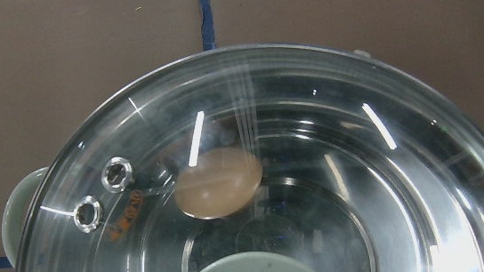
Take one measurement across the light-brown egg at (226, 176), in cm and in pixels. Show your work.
Real span ~ 6.1 cm
Edges: (185, 213), (252, 154)
Span in pixels = sqrt((252 - 185)**2 + (213 - 154)**2) = 89 px
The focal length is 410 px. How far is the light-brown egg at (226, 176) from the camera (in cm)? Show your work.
Depth = focal length * real span / span in pixels = 410 * 6.1 / 89 = 28.1 cm
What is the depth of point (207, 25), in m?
0.33
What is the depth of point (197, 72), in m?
0.20
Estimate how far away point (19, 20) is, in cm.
34.5
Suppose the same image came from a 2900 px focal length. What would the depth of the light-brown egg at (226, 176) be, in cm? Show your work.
Depth = focal length * real span / span in pixels = 2900 * 6.1 / 89 = 198.8 cm
